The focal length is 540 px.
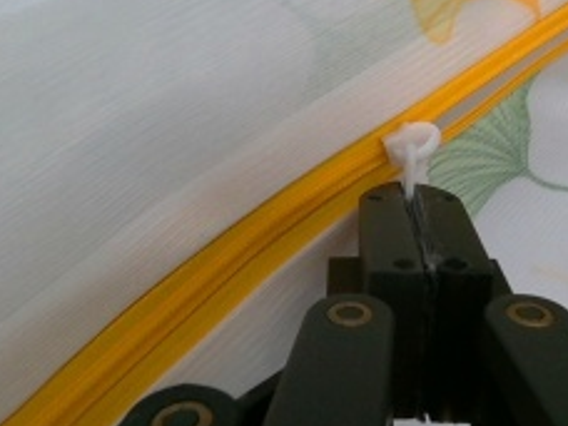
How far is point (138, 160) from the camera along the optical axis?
4.36 inches

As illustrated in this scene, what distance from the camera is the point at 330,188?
11.3cm

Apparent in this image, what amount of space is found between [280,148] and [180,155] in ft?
0.07

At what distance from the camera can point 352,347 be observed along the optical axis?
0.07 metres

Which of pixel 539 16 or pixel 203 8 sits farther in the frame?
pixel 539 16

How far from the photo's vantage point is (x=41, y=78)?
108 millimetres

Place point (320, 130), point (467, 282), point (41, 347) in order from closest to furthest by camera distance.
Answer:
1. point (467, 282)
2. point (41, 347)
3. point (320, 130)

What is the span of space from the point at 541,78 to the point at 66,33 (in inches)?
4.83

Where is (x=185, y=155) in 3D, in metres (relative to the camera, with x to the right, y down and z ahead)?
(-0.020, -0.012, 0.115)

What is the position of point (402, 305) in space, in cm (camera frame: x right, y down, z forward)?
(1.8, 1.4, 7.8)

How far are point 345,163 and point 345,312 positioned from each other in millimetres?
47

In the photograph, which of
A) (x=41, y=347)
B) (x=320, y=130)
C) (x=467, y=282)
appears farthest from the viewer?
(x=320, y=130)

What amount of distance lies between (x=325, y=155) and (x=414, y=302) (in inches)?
1.98

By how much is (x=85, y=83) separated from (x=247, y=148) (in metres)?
0.03

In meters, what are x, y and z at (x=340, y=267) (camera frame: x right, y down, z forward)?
(0.010, 0.010, 0.095)

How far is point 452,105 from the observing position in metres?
0.14

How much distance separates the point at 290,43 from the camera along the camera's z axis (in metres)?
0.12

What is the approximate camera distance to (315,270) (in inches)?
4.38

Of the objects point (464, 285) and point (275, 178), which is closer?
point (464, 285)

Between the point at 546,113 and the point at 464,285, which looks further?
the point at 546,113

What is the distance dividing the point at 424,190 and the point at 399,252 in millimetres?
26

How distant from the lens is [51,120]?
4.21 inches

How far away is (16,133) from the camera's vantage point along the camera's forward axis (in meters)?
0.10
